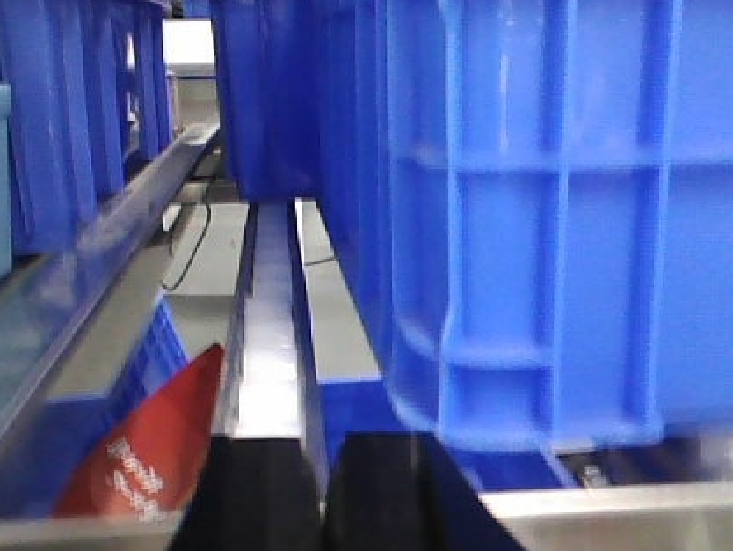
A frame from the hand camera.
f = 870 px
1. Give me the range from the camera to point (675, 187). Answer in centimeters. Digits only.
24.3
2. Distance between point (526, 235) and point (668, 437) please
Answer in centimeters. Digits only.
9.9
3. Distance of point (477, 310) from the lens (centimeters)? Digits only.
25.0
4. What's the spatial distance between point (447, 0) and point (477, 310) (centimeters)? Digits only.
8.5
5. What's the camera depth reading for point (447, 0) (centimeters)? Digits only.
22.3
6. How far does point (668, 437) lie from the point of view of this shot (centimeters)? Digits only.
29.5
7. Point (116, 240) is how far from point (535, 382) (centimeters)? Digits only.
27.9
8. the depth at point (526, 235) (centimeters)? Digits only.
24.4
